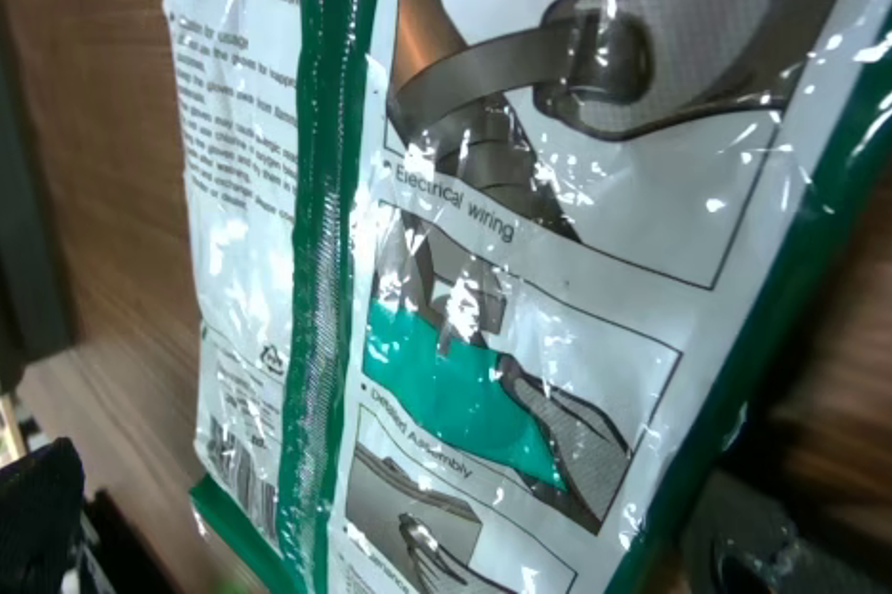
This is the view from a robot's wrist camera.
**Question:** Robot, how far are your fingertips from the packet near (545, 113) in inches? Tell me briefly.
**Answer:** Looks like 2.3in.

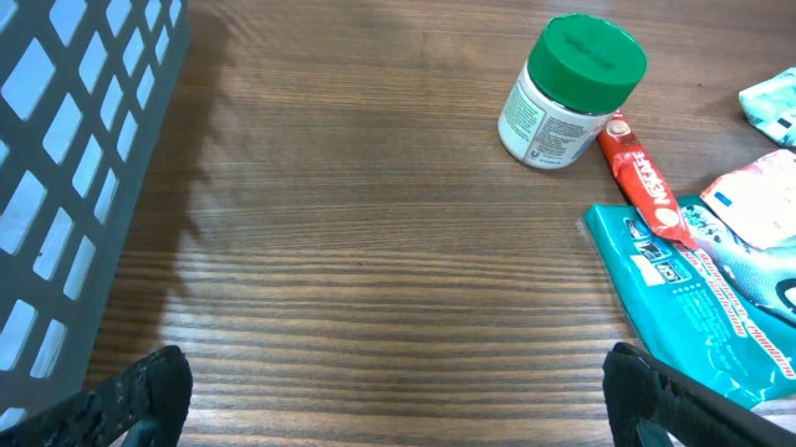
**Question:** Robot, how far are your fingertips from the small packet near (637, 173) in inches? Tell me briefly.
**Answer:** Looks like 10.5in.

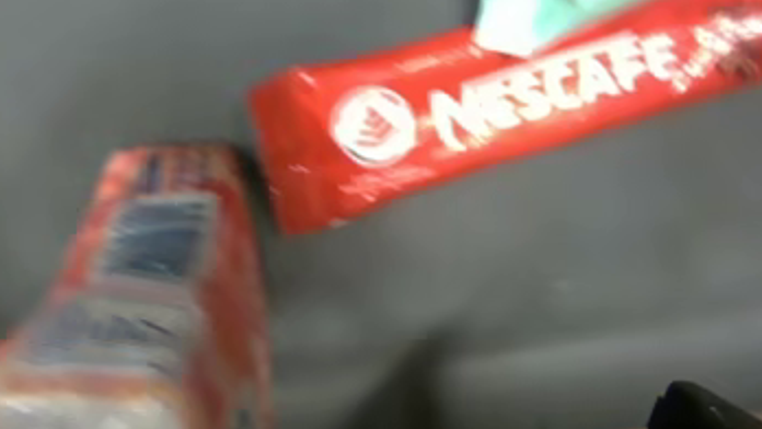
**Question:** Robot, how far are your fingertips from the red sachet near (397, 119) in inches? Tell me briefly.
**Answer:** Looks like 2.4in.

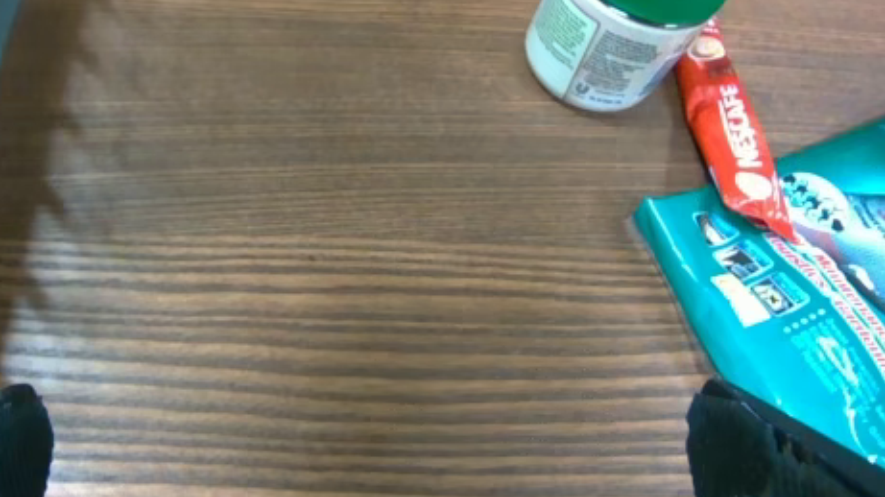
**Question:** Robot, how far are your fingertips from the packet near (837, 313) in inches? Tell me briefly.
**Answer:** Looks like 9.1in.

